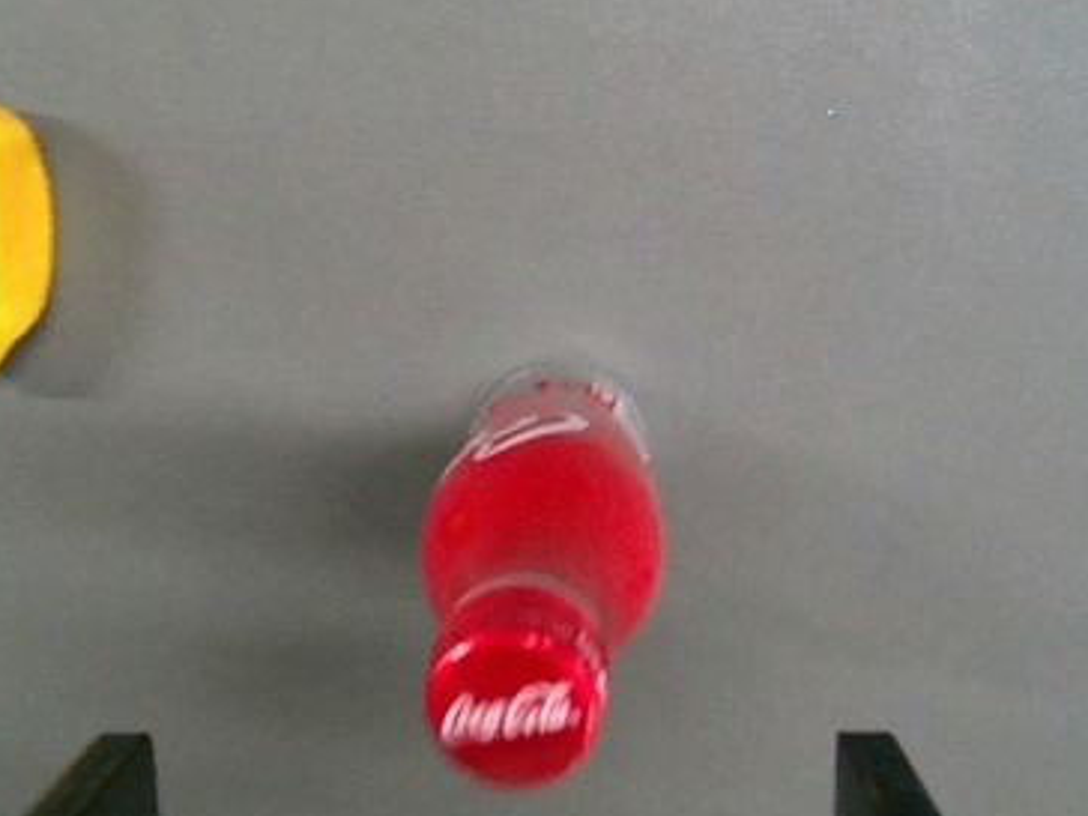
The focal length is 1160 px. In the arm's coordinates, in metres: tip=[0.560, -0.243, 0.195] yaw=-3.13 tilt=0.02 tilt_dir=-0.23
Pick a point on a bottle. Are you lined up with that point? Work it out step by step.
Bottle: pixel (545, 515)
Going straight down, the gripper lands at: (488, 723)
Gap right in the image ≈ 0.007 m
Gap up in the image ≈ 0.019 m
Image right, in the arm's axes = (cos(yaw), sin(yaw)) = (cos(-3.13), sin(-3.13)) = (-1.000, -0.012)
Image up, in the arm's axes = (-sin(yaw), cos(yaw)) = (0.012, -1.000)
Move = gap right × image right + gap up × image up = 0.007 × (-1.000, -0.012) + 0.019 × (0.012, -1.000) = (-0.007, -0.019) m
Target = tip + move = (0.560, -0.243) + (-0.007, -0.019) = (0.553, -0.262) m
Distance to move = √((-0.007)² + (-0.019)²) = 0.02025 m
Lined up (within 0.02 m)? 0.02025 ≥ 0.02, so no
